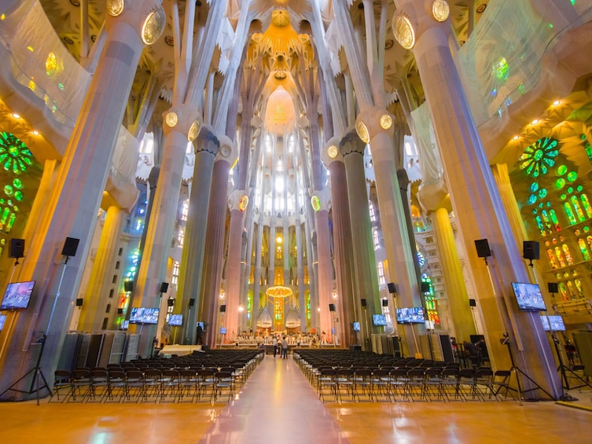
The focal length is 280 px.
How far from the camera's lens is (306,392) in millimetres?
7526

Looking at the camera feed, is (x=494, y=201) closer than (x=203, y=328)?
Yes

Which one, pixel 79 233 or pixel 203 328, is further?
pixel 203 328

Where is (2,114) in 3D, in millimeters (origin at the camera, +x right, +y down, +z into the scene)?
(-11720, -4298, 10719)

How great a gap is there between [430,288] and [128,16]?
99.5 ft

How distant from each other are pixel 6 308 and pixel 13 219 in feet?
52.7

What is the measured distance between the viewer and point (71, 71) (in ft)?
45.3

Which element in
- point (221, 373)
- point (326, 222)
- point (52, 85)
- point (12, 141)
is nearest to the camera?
point (221, 373)

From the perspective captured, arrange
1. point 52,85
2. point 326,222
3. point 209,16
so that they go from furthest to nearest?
point 326,222, point 209,16, point 52,85

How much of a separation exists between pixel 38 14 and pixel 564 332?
31.4 m

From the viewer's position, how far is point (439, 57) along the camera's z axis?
36.9ft

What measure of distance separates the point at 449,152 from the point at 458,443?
876cm

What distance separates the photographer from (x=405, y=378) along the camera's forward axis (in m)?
7.52

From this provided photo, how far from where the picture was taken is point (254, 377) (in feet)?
34.5

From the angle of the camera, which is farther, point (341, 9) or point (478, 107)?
point (341, 9)

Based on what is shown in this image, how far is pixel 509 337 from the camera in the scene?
776 cm

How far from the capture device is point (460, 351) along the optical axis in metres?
14.9

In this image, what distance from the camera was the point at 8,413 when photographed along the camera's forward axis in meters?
5.02

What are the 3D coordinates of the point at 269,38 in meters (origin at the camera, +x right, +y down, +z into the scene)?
(-3.76, -24.98, 38.69)

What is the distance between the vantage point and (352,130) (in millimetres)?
23135

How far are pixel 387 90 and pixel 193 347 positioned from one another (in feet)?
75.6

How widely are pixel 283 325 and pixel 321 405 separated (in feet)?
127

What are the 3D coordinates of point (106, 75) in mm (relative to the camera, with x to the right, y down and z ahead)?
(-7001, -5416, 10111)
